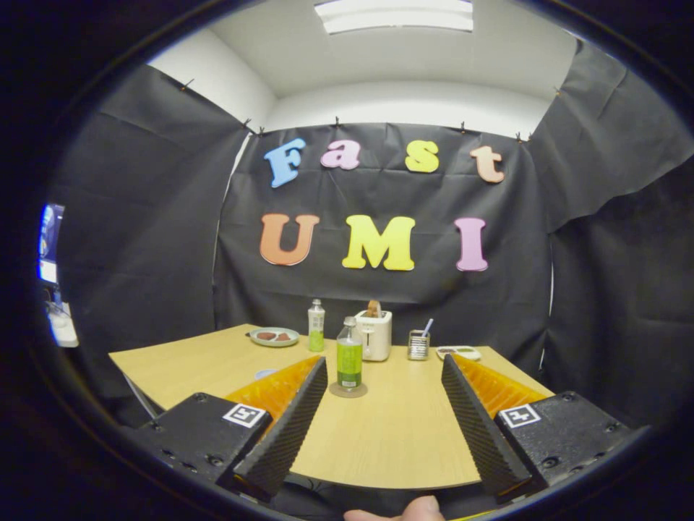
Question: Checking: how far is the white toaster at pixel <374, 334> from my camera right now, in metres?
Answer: ~0.727 metres.

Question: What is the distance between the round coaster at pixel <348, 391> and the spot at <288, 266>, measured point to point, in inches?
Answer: ~31.3 inches.

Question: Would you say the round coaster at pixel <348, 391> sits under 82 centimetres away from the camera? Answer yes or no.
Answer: Yes.

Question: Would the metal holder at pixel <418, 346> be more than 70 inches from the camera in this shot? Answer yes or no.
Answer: No.

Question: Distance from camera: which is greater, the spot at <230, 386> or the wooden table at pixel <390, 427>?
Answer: The spot at <230, 386>.

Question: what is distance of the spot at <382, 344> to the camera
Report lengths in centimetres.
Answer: ~72.2 centimetres.

